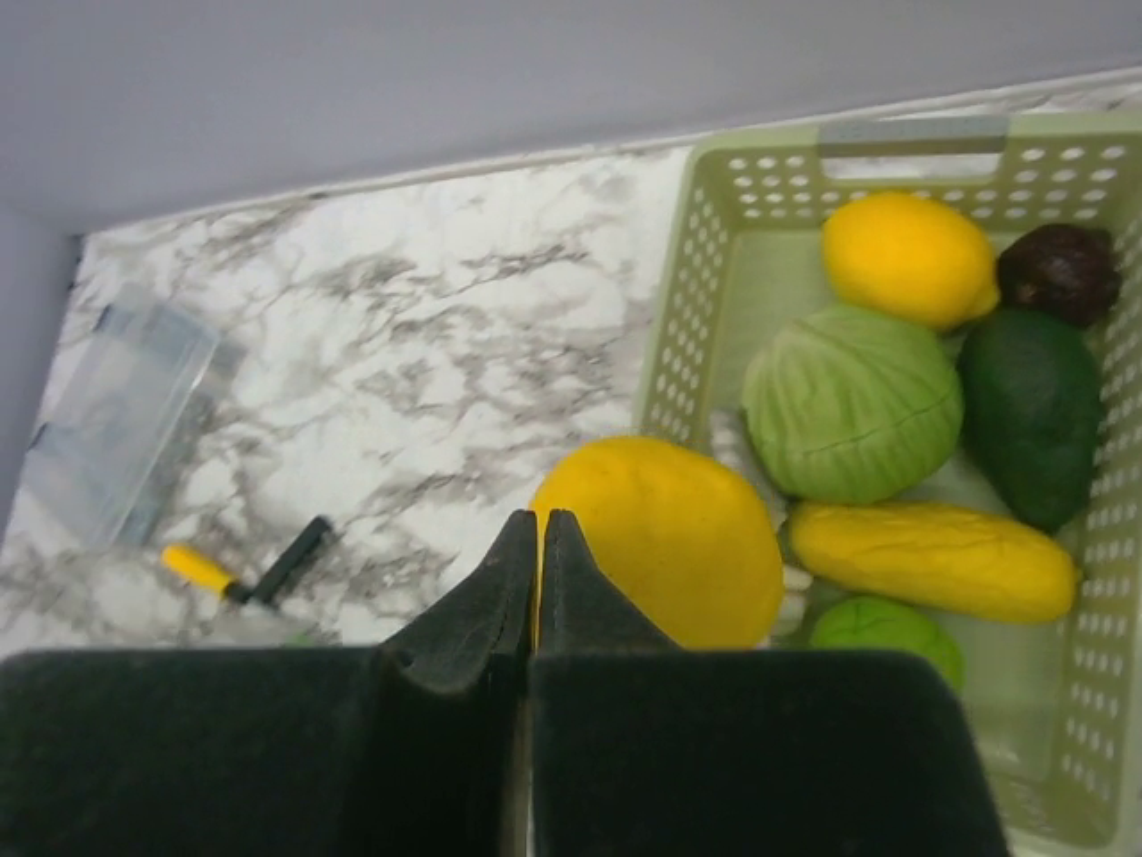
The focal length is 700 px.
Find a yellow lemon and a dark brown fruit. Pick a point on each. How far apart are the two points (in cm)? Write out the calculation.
Yellow lemon: at (905, 257), depth ≈ 32.7 cm
Dark brown fruit: at (1057, 272), depth ≈ 31.4 cm
Offset in the image plane ≈ 6.4 cm
Depth offset = 32.7 - 31.4 = 1.3 cm
Straight-line distance = √(offset in the image plane² + depth offset²) = √(6.4² + 1.3²) = 6.5 cm
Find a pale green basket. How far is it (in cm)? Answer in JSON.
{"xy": [1053, 695], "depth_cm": 31.5}
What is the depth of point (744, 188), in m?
0.384
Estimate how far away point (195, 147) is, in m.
0.566
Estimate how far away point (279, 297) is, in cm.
58.9
